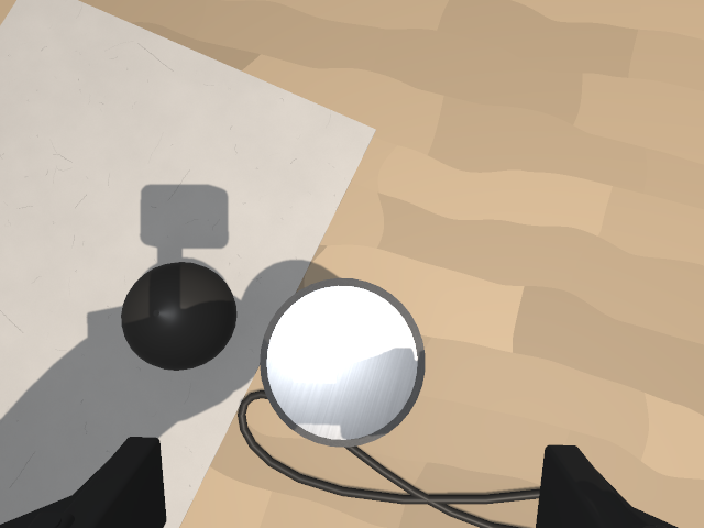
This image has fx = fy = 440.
<question>how much deeper in the frame is the surface at 61,490 than the can at 342,362
A rough figure will do. Say it as you would aloud.</question>
<answer>ten centimetres</answer>
<question>Depth of the surface at 97,174 from the viewer? A rough figure will do. Say it as you would aloud.</question>
<answer>thirty-three centimetres</answer>
<question>what is distance of the surface at 514,191 to the camera
A rough figure will do. Say it as you would aloud.</question>
<answer>thirty-one centimetres</answer>
<question>How far is the surface at 113,383 beyond the ball at 178,316 as seen from the camera? A rough figure will do. Say it as you would aloud.</question>
<answer>six centimetres</answer>
<question>how much behind the surface at 154,277 is the surface at 188,163
A rough figure will do. Say it as you would aloud.</question>
<answer>seven centimetres</answer>
<question>The can at 342,362 and the surface at 97,174: distance? A rough figure will do. Say it as you would aloud.</question>
<answer>twenty-five centimetres</answer>
<question>What's the camera's distance to the surface at 272,466? A rough figure will do. Say it as you would aloud.</question>
<answer>twenty-nine centimetres</answer>
<question>need distance the ball at 178,316 to the surface at 113,383
A rough figure will do. Say it as you would aloud.</question>
<answer>ten centimetres</answer>
